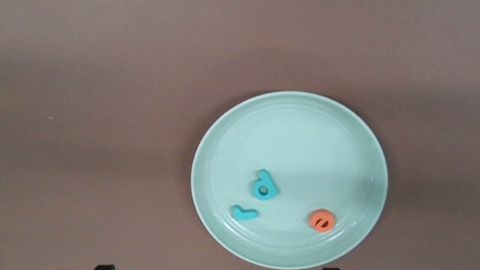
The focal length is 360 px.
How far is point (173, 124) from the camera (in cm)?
37.9
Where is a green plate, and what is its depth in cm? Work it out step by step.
Position in the image: (290, 179)
Edges: (191, 180), (387, 180)
Span in pixels = 387 - 191 = 196 px
Actual span: about 19.8 cm
Distance from the camera = focal length * actual span / span in pixels = 360 * 19.8 / 196 = 36.4 cm
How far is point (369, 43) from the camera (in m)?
0.333
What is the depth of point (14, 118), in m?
0.396
